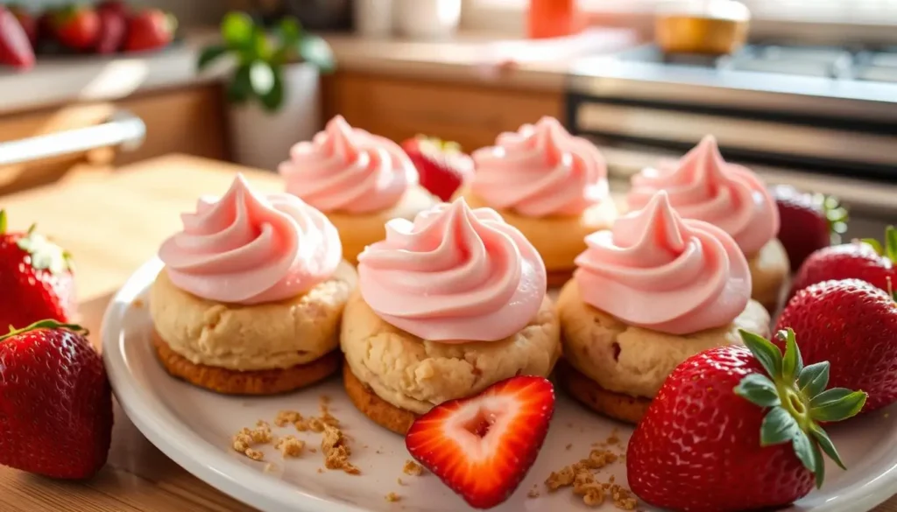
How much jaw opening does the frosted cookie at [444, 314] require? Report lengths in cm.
6.1 cm

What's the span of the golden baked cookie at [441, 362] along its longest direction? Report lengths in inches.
2.2 in

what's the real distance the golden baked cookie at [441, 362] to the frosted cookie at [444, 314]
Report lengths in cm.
1.3 cm

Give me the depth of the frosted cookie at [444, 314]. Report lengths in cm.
32.4 cm

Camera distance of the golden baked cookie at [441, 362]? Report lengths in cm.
32.0 cm

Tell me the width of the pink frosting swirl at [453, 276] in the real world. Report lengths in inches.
1.9 in

